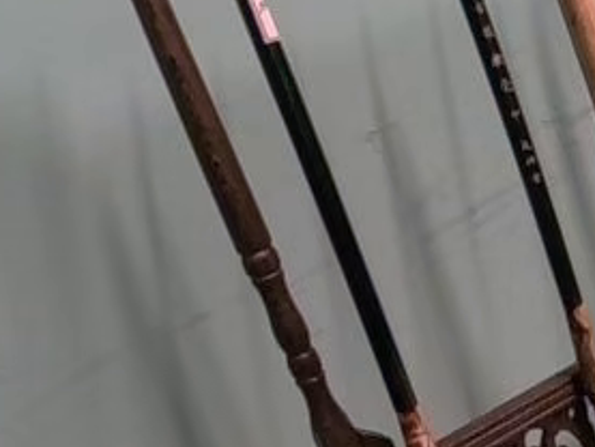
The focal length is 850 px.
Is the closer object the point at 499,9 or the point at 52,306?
the point at 52,306

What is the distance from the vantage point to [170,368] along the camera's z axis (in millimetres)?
375

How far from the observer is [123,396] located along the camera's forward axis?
368 millimetres

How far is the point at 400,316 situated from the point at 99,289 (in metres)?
0.15

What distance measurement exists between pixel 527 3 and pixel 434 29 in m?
0.05

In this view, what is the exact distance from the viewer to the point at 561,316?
17.55 inches

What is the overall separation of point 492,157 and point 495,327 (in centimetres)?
8.6

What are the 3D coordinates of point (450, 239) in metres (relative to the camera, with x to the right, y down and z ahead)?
(0.075, 0.008, 0.422)

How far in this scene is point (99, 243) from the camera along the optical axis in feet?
1.18

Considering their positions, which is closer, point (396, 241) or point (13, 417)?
point (13, 417)

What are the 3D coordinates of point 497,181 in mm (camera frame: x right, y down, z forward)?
(100, -21, 431)

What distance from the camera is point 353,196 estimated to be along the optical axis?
0.40 m

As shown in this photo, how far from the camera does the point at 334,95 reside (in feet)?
1.30

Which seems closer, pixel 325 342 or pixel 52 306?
pixel 52 306

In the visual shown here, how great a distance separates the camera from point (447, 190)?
421 mm

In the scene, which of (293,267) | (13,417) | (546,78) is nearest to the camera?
(13,417)

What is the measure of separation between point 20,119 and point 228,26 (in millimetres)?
98

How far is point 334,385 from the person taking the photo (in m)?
0.40

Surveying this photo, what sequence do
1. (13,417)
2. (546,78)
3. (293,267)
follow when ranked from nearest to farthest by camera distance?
1. (13,417)
2. (293,267)
3. (546,78)

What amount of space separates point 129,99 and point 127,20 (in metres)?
0.03

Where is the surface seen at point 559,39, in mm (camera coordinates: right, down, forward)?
(133, -93, 440)

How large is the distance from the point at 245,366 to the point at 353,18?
0.17 m

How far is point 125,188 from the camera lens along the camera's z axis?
14.30 inches
